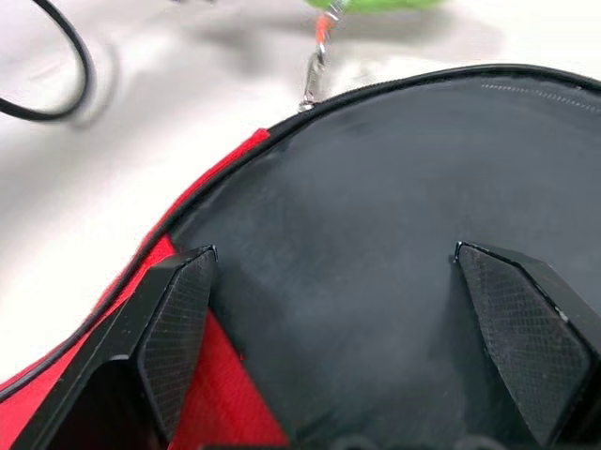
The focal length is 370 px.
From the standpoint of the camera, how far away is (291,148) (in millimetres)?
123

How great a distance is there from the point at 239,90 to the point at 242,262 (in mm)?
93

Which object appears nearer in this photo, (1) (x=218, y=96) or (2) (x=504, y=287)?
(2) (x=504, y=287)

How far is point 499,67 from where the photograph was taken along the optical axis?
5.66 inches

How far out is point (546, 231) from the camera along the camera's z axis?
0.108 m

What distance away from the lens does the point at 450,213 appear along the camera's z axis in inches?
4.35

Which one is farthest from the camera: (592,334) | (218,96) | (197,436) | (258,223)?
(218,96)

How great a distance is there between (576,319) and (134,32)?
0.743ft

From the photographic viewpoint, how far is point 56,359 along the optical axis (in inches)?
3.64

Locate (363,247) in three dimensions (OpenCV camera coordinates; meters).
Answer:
(0.020, 0.007, 0.108)

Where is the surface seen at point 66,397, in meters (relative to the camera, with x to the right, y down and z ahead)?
(-0.034, 0.026, 0.054)

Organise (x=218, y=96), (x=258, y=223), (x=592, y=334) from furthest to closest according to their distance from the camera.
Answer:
1. (x=218, y=96)
2. (x=258, y=223)
3. (x=592, y=334)

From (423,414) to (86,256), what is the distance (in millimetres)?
115

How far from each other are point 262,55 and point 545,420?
0.171 metres

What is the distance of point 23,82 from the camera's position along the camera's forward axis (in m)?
0.183

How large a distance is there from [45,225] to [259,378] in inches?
4.04

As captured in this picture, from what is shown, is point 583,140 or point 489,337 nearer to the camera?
point 489,337

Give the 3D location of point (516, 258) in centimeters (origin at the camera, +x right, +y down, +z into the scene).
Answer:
(4.7, 0.7, 7.8)

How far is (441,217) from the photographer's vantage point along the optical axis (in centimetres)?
11.0

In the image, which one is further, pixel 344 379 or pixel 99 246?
pixel 99 246

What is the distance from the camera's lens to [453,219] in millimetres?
110

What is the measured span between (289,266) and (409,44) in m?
0.126

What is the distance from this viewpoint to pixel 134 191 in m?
0.141
